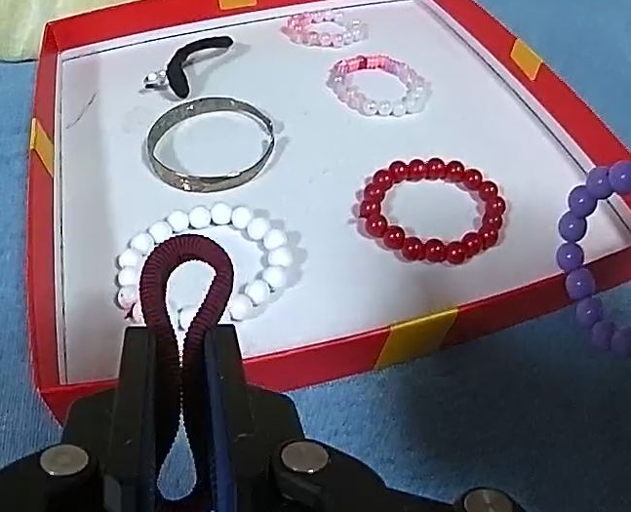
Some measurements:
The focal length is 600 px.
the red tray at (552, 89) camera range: 301 millimeters
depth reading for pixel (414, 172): 272 millimeters
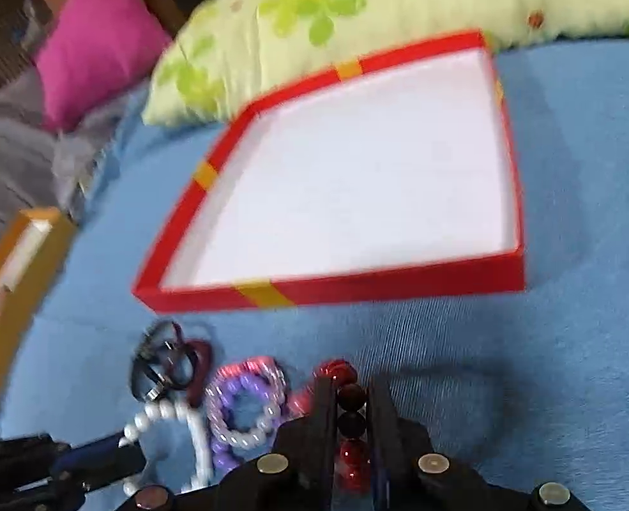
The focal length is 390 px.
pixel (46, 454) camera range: 178 millimeters
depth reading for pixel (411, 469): 74 millimeters
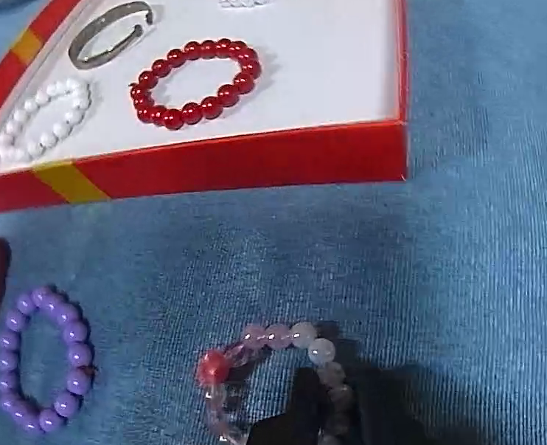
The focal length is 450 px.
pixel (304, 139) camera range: 146 millimeters
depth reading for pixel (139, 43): 259 millimeters
